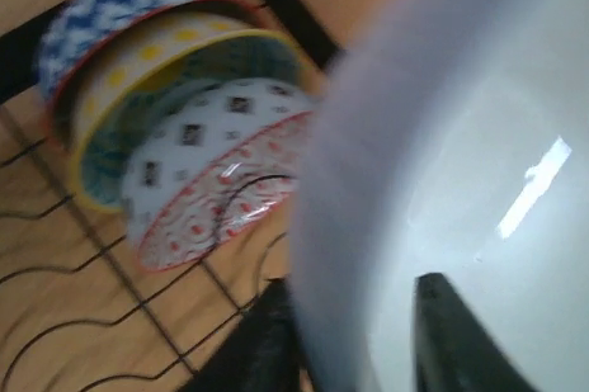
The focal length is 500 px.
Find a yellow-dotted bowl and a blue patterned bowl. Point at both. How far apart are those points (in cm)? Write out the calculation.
Yellow-dotted bowl: at (170, 57), depth ≈ 19.7 cm
Blue patterned bowl: at (119, 0), depth ≈ 20.3 cm
Gap across the image ≈ 3.4 cm
Depth gap = 20.3 − 19.7 = 0.6 cm
Total distance = √(gap across the image² + depth gap²) = √(3.4² + 0.6²) = 3.5 cm
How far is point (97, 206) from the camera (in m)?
0.231
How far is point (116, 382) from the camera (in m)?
0.272
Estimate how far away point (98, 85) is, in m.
0.199
